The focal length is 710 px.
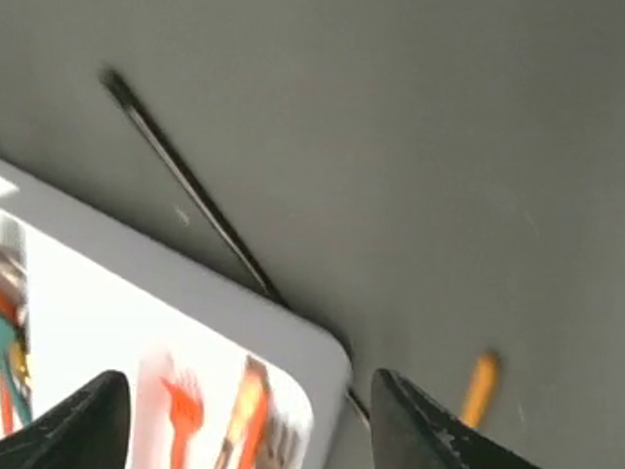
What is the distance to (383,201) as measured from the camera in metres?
0.292

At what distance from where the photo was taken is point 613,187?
0.808 ft

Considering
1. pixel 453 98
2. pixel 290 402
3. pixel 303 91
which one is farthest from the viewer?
pixel 290 402

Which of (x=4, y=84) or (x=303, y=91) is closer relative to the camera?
(x=303, y=91)

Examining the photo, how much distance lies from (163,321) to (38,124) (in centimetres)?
12.6

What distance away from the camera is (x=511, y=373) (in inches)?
11.44

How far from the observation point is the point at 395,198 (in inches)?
11.37

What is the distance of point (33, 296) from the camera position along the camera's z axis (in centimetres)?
42.6

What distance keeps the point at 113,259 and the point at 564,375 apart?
214 mm

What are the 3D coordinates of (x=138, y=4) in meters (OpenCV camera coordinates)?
(-0.077, -0.102, 0.317)

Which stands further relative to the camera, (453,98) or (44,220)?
(44,220)

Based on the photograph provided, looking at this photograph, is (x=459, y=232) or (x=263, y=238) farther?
(x=263, y=238)

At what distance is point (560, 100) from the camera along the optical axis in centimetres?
24.5

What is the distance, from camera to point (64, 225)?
0.364m

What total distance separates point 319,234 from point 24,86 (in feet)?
0.606

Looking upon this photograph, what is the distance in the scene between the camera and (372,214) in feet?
0.974

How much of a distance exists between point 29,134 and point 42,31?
0.200 ft

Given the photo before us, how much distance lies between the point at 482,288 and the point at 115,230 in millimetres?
191

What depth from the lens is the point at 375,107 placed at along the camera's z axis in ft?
0.915

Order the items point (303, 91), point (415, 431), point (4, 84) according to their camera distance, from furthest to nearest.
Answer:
point (4, 84) > point (303, 91) > point (415, 431)

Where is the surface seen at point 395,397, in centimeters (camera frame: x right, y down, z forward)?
(1.5, 2.9, 12.6)

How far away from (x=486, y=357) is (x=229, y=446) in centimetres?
16.9

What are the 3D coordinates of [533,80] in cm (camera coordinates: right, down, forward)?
(7.4, -5.1, 24.7)
